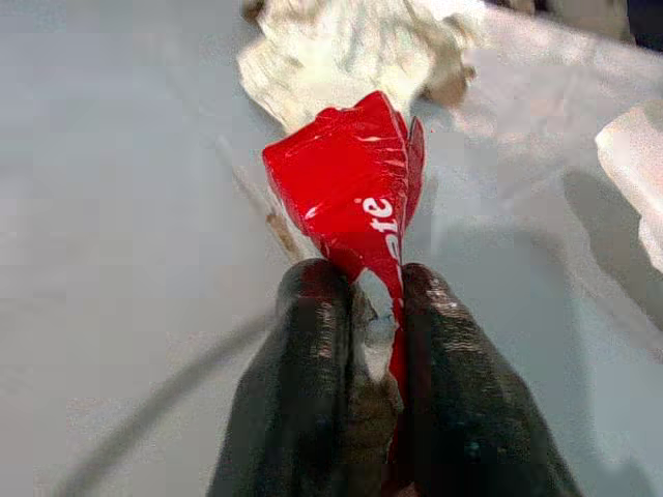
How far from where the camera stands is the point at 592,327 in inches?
6.20

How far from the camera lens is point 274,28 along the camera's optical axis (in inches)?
8.05

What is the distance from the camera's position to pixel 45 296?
0.123 meters

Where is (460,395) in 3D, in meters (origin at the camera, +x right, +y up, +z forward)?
(0.018, -0.021, 0.060)

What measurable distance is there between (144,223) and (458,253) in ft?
0.394

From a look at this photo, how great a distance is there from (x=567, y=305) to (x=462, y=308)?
114 millimetres

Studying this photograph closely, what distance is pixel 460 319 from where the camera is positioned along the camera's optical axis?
0.229ft

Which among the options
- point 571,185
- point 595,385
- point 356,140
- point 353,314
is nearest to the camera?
point 353,314

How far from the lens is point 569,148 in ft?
0.866

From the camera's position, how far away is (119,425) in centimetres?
10.2

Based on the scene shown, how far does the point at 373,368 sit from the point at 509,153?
21.2 cm

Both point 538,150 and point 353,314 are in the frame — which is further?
point 538,150

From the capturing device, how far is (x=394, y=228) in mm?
86

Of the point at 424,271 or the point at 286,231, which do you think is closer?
the point at 424,271

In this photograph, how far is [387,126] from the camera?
107 millimetres

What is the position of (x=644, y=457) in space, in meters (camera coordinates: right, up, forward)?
(0.091, -0.062, 0.123)

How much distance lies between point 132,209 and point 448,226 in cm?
12.6

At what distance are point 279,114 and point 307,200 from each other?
11.7cm

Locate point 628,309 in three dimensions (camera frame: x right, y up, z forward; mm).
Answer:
(120, -26, 170)

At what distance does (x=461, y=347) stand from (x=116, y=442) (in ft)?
0.277

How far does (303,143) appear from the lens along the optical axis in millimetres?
106

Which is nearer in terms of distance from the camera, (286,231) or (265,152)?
(265,152)

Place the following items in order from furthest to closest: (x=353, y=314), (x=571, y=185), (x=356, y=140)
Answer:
(x=571, y=185) > (x=356, y=140) > (x=353, y=314)
